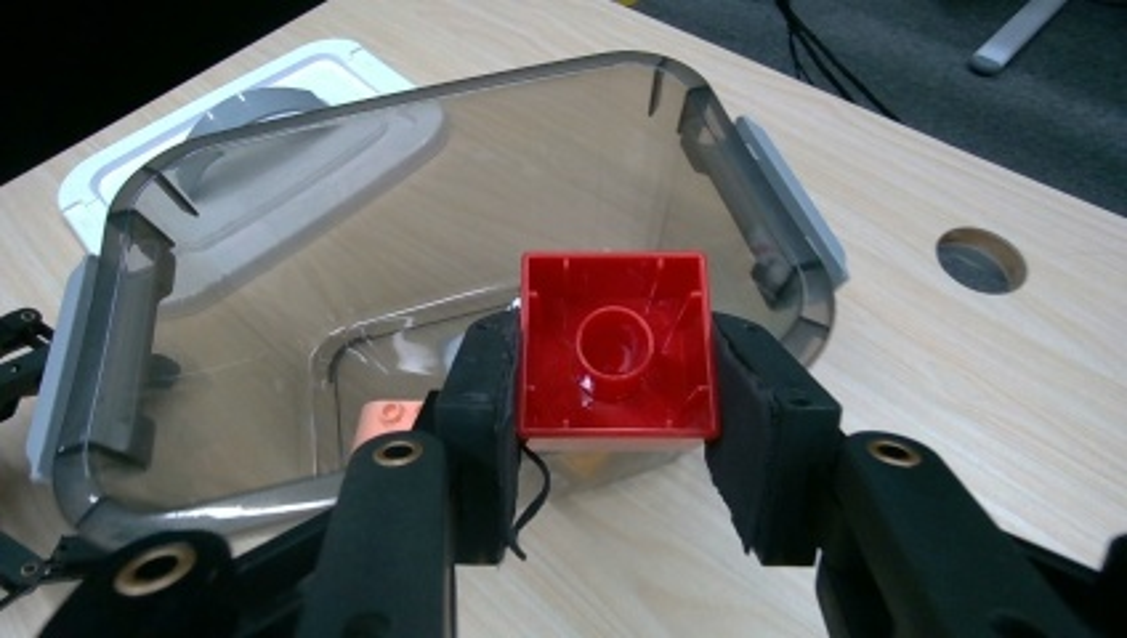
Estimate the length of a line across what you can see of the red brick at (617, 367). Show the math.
Actual span ≈ 3.4 cm
Edges: (617, 253), (617, 447)
Apparent span = 447 − 253 = 194 px
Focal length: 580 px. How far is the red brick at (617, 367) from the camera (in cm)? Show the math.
Depth = focal length × actual span / apparent span = 580 × 3.4 / 194 = 10.2 cm
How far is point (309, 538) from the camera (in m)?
0.066
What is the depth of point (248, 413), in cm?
29.6
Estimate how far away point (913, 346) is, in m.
0.314
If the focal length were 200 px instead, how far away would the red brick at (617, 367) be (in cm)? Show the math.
Depth = focal length × actual span / apparent span = 200 × 3.4 / 194 = 3.5 cm
